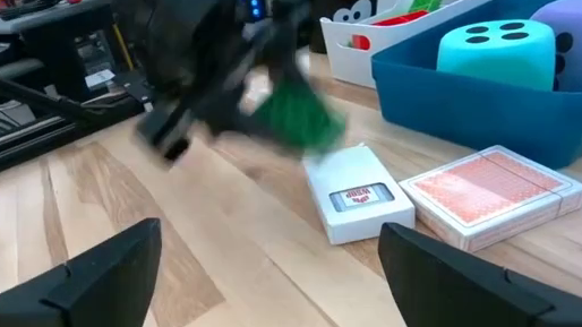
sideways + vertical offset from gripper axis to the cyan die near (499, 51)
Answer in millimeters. right by 194, up by 44
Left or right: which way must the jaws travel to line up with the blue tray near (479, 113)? right
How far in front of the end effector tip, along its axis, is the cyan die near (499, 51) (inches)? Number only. 8.1
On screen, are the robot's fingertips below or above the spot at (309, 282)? above
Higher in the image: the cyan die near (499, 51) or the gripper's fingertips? the cyan die near (499, 51)
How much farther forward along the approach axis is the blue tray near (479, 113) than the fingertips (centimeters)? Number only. 19.8
